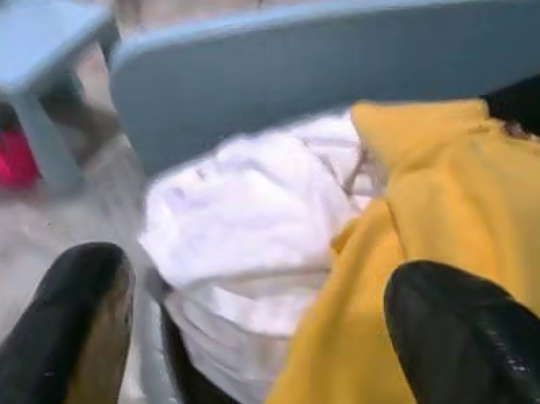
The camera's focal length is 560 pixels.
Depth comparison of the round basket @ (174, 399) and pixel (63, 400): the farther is the round basket @ (174, 399).
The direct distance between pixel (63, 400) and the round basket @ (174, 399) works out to 9 inches.
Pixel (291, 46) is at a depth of 15 inches.
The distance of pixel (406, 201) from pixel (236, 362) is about 5 inches.
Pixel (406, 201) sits 9 inches from the camera.
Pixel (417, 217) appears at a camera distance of 8 inches.
